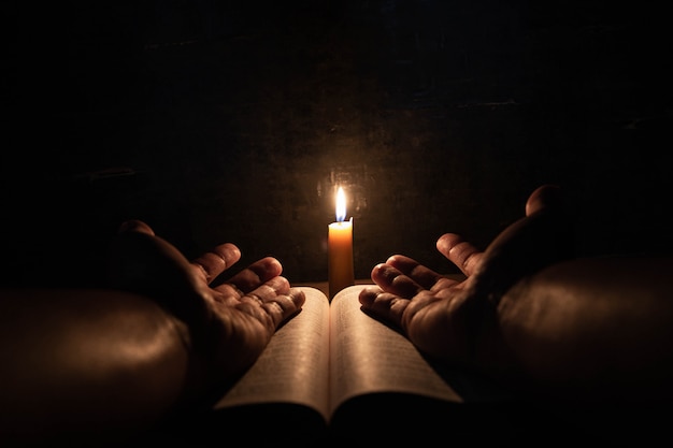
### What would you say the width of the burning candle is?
2.4 cm

